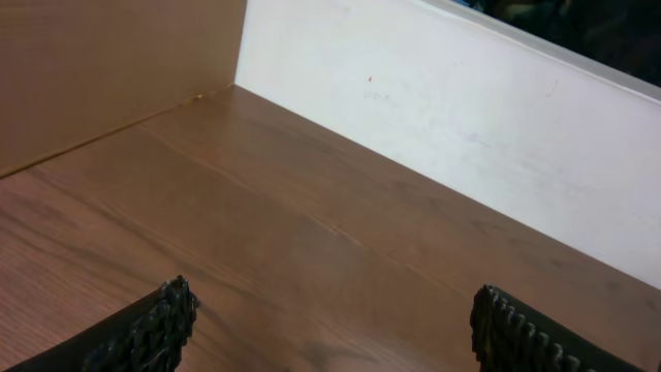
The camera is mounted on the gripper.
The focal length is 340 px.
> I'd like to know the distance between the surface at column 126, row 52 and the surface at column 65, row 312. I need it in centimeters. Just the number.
43.0
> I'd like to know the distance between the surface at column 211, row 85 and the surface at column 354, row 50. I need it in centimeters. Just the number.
36.6
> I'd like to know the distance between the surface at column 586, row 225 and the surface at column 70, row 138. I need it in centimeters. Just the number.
107.6
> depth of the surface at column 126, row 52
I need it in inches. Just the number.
22.7
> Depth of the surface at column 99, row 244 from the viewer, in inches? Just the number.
17.5
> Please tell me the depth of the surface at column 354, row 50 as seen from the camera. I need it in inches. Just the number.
30.6
